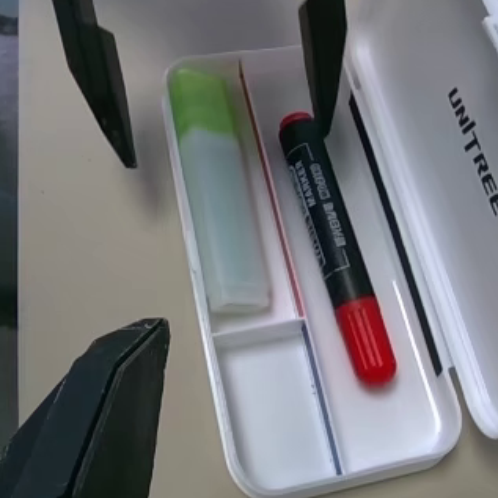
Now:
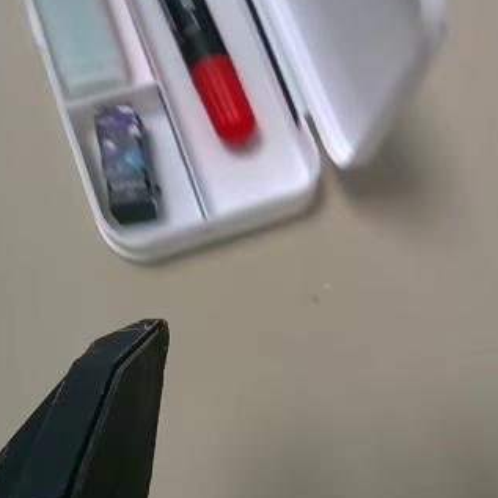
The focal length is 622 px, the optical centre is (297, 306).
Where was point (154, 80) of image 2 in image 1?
[300, 317]
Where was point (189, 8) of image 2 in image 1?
[340, 244]
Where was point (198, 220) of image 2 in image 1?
[331, 470]
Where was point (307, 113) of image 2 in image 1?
[452, 370]
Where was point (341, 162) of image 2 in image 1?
[487, 430]
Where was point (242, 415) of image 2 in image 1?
out of view
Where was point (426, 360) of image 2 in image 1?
out of view
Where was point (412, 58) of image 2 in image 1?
out of view
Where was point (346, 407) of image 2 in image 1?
out of view
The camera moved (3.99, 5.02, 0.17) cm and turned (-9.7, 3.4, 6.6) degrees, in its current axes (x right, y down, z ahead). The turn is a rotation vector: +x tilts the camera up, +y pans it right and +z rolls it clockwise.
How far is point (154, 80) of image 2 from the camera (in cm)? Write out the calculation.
Match in image 1: (300, 317)
Lens distortion: small
Corrected for the turn = (300, 317) rotated by (9.7, -3.4, -6.6) degrees = (258, 213)
Shift in y = 213 - 80 = 133 px
Pixels from centre = 213 - 306 = -93 px
Depth = (focal length * move down - pixels from centre * move ahead) / shift = (622 * 5.02 - (-93) * 0.17) / 133 = (3122.44 - (-15.81)) / 133 = 3138.25 / 133 = 23.6 cm
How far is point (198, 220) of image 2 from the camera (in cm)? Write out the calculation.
Match in image 1: (331, 470)
Lens distortion: small
Corrected for the turn = (331, 470) rotated by (9.7, -3.4, -6.6) degrees = (306, 358)
Shift in y = 358 - 220 = 138 px
Pixels from centre = 358 - 306 = 52 px
Depth = (focal length * move down - pixels from centre * move ahead) / shift = (622 * 5.02 - 52 * 0.17) / 138 = (3122.44 - 8.84) / 138 = 3113.6 / 138 = 22.6 cm
